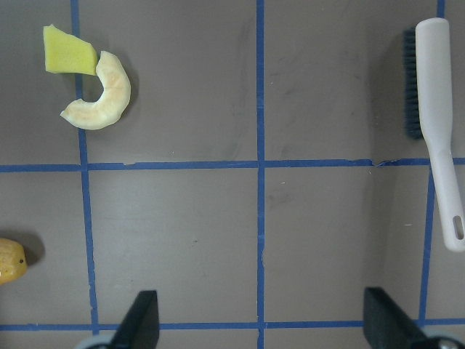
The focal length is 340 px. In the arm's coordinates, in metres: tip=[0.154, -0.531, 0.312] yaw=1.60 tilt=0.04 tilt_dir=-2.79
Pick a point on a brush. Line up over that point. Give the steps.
Brush: pixel (436, 109)
Going straight down, the gripper lands at: (246, 202)
Gap right in the picture ≈ 0.228 m
Gap up in the picture ≈ 0.119 m
Picture right, in the arm's axes = (cos(yaw), sin(yaw)) = (cos(1.60), sin(1.60)) = (-0.029, 1.000)
Picture up, in the arm's axes = (-sin(yaw), cos(yaw)) = (-1.000, -0.029)
Move = gap right × picture right + gap up × picture up = 0.228 × (-0.029, 1.000) + 0.119 × (-1.000, -0.029) = (-0.126, 0.225) m
Target = tip + move = (0.154, -0.531) + (-0.126, 0.225) = (0.028, -0.306) m
Distance to move = √((-0.126)² + 0.225²) = 0.258 m
Lined up before moving (within 0.02 m)? 0.258 ≥ 0.02, so no
